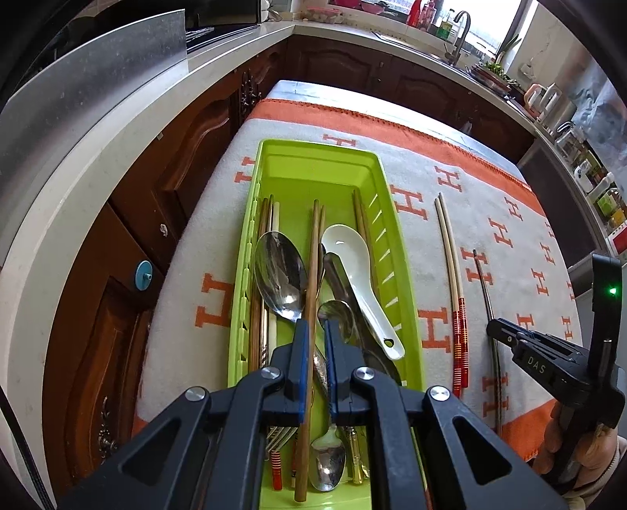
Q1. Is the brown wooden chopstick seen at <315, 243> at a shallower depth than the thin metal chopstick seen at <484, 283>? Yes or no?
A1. yes

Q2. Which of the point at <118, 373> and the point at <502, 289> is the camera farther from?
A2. the point at <502, 289>

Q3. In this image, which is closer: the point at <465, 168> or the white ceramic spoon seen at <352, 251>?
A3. the white ceramic spoon seen at <352, 251>

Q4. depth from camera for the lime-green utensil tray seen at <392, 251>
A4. 181 millimetres

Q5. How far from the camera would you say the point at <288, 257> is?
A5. 172 millimetres

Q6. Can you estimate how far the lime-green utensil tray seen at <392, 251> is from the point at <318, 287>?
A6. 64 millimetres

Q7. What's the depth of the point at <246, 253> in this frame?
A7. 161 millimetres

